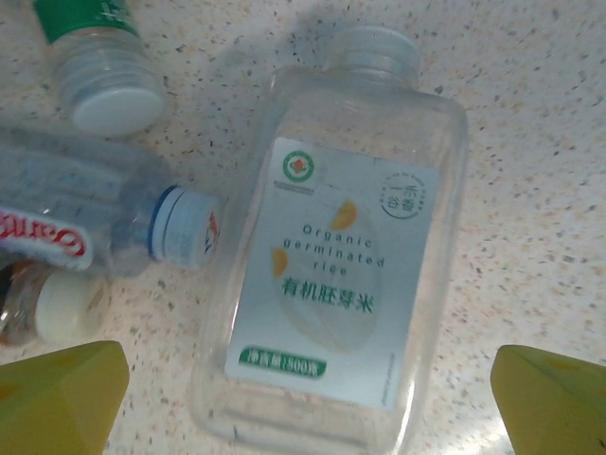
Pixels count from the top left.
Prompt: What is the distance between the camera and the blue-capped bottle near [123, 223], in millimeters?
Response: I'd say 138 mm.

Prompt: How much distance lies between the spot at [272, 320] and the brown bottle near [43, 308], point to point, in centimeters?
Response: It comes to 10 cm.

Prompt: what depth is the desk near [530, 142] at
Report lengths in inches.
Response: Close to 7 in.

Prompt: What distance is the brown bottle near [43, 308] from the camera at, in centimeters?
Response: Somewhere near 15 cm.

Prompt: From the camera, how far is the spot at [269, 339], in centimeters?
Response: It's roughly 13 cm from the lens.

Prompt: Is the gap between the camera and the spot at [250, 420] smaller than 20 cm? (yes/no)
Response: yes

